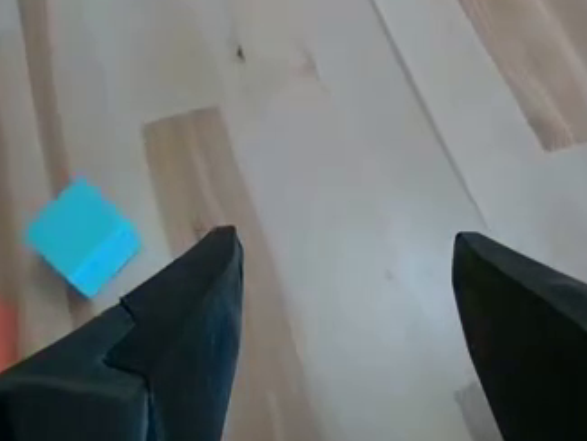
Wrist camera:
**Question:** Would a rightward sideways sweep of the gripper, in the camera's view, be the direction that could clip the light blue block at pixel column 82, row 237?
**Answer:** no

**Question:** If something struck the light blue block at pixel column 82, row 237 on its right as seen in the photo, would the light blue block at pixel column 82, row 237 move toward the middle or the edge of the frame?
**Answer:** the edge

